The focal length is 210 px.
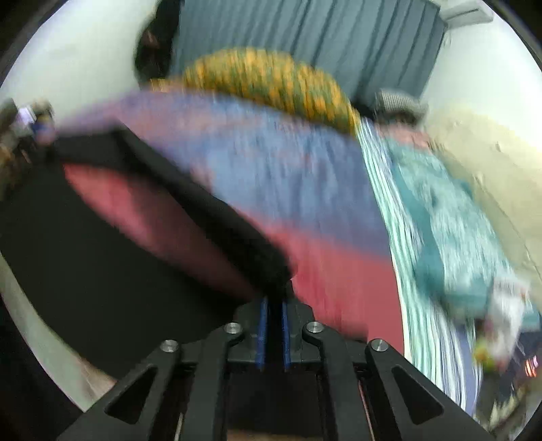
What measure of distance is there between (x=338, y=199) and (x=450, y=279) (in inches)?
10.06

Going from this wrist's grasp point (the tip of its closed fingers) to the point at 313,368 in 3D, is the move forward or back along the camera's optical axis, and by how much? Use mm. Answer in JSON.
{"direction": "back", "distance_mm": 70}

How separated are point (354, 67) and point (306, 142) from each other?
1.77 metres

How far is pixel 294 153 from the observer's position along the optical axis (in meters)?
0.51

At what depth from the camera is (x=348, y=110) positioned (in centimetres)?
72.8

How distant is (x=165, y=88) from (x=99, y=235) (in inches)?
42.37

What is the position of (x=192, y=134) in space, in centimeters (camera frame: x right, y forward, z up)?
(-20.6, 46.0, 25.0)

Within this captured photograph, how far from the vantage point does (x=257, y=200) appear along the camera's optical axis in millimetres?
329

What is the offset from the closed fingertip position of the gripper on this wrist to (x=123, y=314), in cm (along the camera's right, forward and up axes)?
(-13.0, 0.6, -3.3)

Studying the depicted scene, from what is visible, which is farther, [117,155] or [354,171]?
[354,171]

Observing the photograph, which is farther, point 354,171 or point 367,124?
point 367,124

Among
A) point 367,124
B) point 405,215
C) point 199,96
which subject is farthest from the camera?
point 367,124

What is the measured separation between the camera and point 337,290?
0.24 metres

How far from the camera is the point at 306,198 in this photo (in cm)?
36.7

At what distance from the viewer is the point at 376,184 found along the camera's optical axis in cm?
50.1

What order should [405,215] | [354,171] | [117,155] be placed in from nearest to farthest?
[117,155]
[405,215]
[354,171]

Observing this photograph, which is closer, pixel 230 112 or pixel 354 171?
pixel 354 171

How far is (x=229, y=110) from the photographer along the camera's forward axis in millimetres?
665

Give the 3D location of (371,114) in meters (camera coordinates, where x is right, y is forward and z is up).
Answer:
(1.043, 1.789, 1.265)

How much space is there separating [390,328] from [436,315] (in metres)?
0.12

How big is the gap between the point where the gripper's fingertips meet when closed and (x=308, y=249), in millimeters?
155

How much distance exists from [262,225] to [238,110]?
0.61 m

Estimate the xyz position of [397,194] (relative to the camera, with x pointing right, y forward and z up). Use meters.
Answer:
(0.328, 0.480, 0.101)

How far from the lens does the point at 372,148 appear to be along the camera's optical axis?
2.410 ft

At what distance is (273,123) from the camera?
66.0 cm

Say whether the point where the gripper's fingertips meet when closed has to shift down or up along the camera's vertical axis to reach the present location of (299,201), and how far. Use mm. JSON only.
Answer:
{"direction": "up", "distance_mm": 91}

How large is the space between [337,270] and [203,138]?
0.42m
